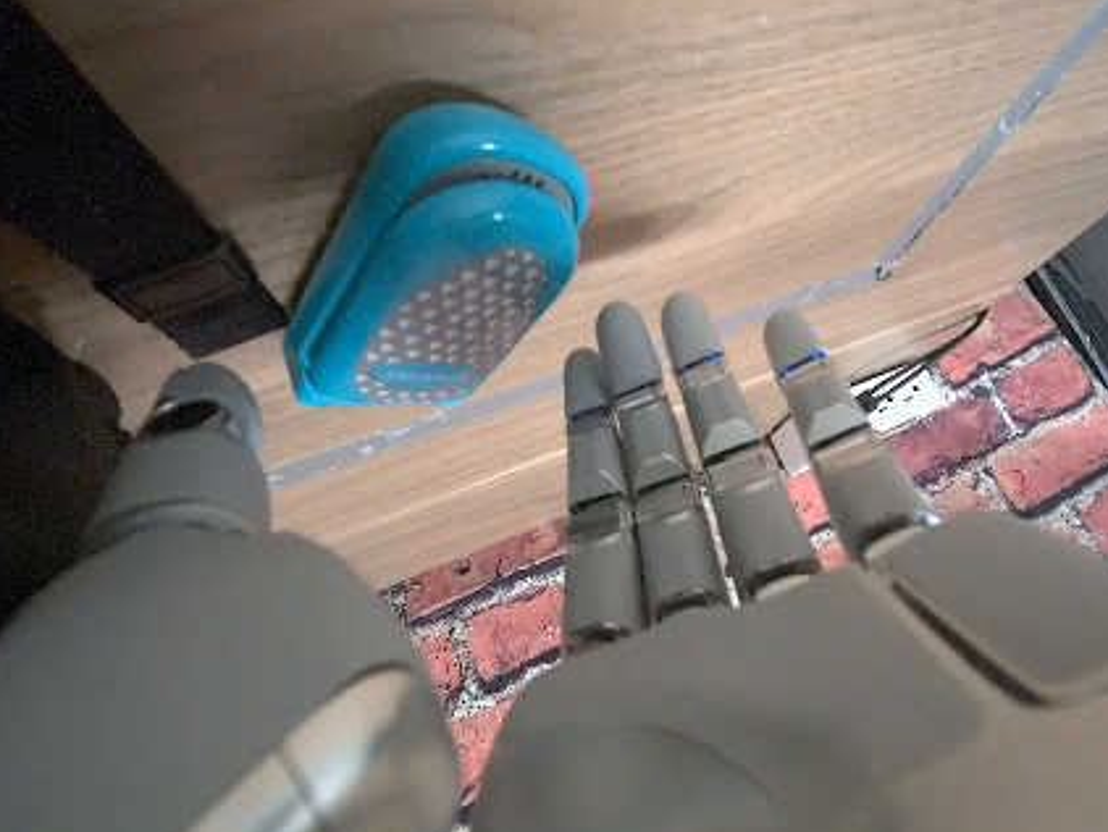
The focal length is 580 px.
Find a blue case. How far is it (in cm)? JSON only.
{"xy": [447, 261], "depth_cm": 12.5}
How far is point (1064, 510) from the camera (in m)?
0.574
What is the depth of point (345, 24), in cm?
10.4
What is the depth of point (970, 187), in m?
0.271
